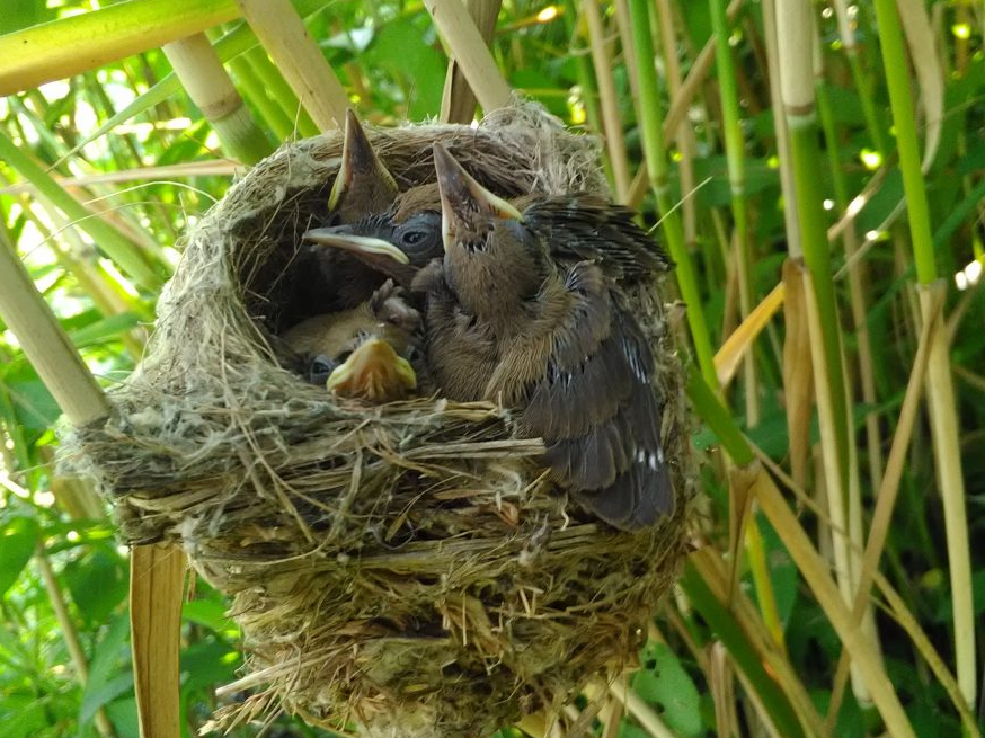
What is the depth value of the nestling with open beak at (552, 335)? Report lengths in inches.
11.1

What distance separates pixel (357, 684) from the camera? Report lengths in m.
0.257

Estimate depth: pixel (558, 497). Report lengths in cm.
24.8

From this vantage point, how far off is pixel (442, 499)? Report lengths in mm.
250

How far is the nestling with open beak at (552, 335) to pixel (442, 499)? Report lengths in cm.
4.9

